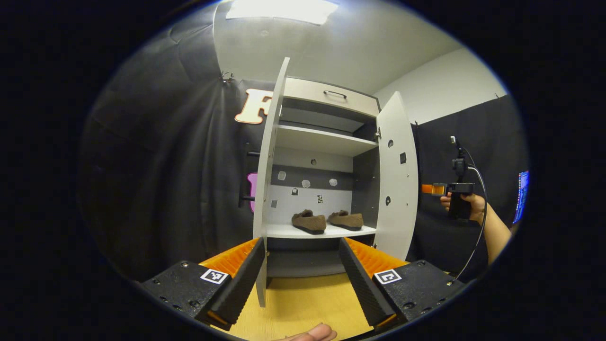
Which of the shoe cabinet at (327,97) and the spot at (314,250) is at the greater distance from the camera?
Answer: The farther one is the spot at (314,250).
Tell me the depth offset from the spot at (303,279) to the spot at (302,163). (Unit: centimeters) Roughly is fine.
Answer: The spot at (302,163) is farther by 29 centimeters.
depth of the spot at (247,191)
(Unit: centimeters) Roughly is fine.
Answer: Maybe 80 centimeters.
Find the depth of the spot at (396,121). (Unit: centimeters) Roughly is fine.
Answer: The spot at (396,121) sits about 47 centimeters away.
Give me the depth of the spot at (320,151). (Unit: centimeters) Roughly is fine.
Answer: Estimated at 83 centimeters.
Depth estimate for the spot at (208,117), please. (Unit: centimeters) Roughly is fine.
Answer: About 72 centimeters from the camera.
